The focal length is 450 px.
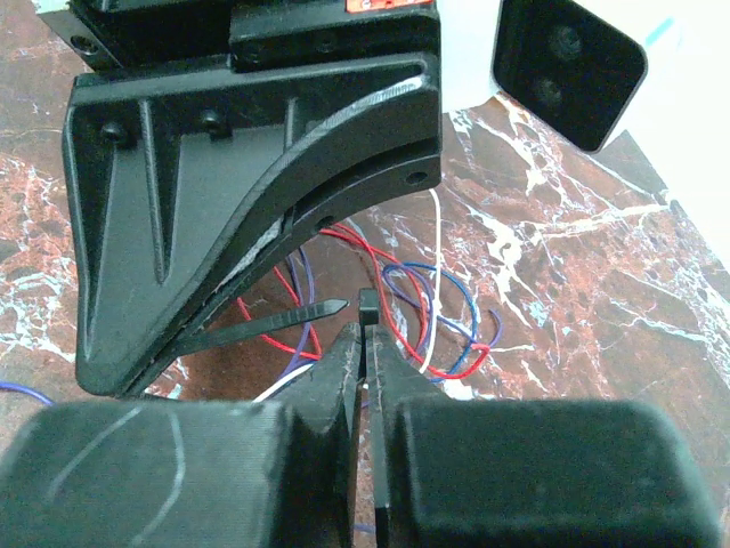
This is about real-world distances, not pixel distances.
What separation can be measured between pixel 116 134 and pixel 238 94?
1.55 inches

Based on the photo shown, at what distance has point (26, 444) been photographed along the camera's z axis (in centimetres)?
3.3

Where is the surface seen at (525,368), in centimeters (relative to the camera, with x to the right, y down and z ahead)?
(9.3, 5.4, 26.3)

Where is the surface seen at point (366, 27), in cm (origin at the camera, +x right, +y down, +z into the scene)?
(0.0, -5.7, 10.2)

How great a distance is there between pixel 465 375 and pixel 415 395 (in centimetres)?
16.4

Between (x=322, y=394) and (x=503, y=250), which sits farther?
(x=503, y=250)

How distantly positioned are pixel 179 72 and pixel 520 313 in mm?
238

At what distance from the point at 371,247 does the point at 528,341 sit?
0.11 metres

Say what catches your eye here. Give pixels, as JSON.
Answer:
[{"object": "wires", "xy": [426, 300]}, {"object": "zip tie", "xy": [366, 304]}]

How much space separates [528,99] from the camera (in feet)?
0.44

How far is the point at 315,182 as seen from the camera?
12.1 centimetres

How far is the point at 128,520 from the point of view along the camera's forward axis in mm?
29

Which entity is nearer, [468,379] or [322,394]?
[322,394]

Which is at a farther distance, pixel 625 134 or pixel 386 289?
pixel 625 134

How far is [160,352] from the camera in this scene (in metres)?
0.12

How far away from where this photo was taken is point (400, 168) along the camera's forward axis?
13.4 centimetres

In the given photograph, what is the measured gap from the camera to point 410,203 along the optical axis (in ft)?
0.98

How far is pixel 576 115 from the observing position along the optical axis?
0.12m
